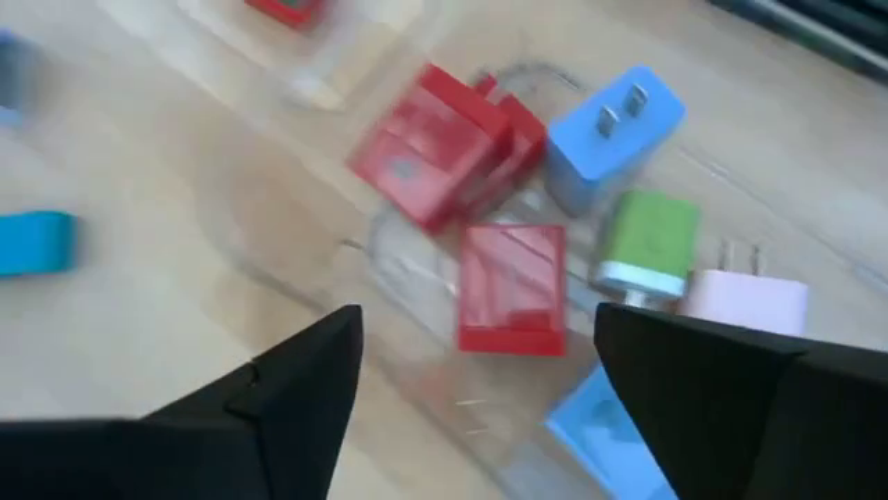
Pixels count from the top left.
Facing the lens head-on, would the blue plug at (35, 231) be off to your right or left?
Right
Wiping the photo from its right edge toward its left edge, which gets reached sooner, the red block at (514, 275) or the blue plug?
The red block
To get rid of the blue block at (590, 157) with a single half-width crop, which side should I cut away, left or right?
Right
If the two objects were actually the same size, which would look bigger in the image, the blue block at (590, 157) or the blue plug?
The blue block
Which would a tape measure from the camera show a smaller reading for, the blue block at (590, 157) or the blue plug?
The blue block
